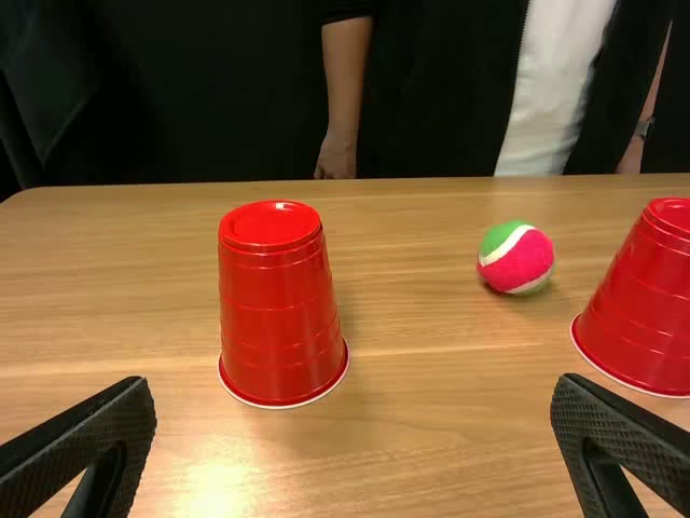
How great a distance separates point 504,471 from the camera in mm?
240

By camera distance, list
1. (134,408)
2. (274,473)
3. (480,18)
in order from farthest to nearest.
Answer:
(480,18) > (274,473) > (134,408)

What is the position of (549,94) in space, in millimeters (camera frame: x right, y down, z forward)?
(288, -234, 602)

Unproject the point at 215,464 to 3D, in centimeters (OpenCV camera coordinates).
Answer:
(-7.7, 12.0, 24.2)

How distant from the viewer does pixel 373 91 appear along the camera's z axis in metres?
0.616

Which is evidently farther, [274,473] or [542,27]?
[542,27]

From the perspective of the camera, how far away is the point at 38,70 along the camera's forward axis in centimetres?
55.7

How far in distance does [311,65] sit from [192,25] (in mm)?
160

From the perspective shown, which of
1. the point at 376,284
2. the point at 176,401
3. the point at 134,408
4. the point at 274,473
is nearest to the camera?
the point at 134,408

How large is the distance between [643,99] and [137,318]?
717 millimetres

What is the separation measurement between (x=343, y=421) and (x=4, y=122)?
2.007 ft

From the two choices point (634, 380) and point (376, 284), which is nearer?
point (634, 380)

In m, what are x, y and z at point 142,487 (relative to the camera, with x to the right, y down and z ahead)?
(-0.113, 0.127, 0.230)

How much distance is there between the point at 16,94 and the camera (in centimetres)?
56.6

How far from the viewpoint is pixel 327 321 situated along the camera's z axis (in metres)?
0.275

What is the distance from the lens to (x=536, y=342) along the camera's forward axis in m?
0.330

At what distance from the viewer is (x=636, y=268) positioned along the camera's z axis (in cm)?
27.6

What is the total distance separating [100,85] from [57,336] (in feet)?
1.308

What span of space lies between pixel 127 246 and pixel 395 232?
0.959ft

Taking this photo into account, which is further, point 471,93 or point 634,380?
point 471,93

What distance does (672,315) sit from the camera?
26.2 centimetres

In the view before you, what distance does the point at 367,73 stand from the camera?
61.2 centimetres

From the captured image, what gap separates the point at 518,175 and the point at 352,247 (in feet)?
1.176
